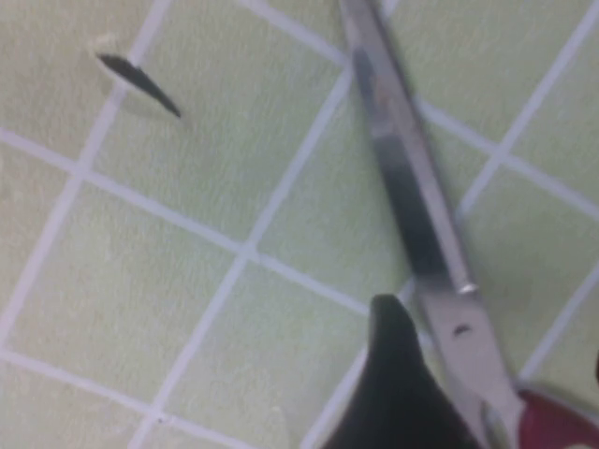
Q: Could you tell me how far apart the spot at pixel column 259, row 171 and the spot at pixel column 398, row 20 really are? [cm]
A: approx. 4.7 centimetres
Q: What is the true 3D distance from the green mat at column 188, row 310 to the red-handled scissors at column 412, row 215? [cm]
A: approx. 6.3 centimetres
Q: From the spot at pixel column 553, row 154, how far is the spot at pixel column 168, row 101? [cm]
A: approx. 9.8 centimetres
Q: I want to know how far the red-handled scissors at column 412, row 215 is from the camera. [cm]
A: approx. 14.5 centimetres
Q: Give the 3D distance separating the spot at pixel column 561, row 35 and the spot at pixel column 132, row 209. [cm]
A: approx. 11.1 centimetres
Q: What depth does the camera see the green mat at column 188, row 310 at? [cm]
A: approx. 14.9 centimetres
